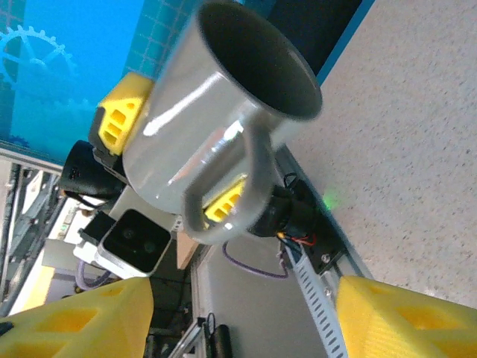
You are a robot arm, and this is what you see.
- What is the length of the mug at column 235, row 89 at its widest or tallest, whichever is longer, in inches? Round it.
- around 5 inches
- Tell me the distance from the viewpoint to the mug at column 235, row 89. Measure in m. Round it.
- around 0.12 metres
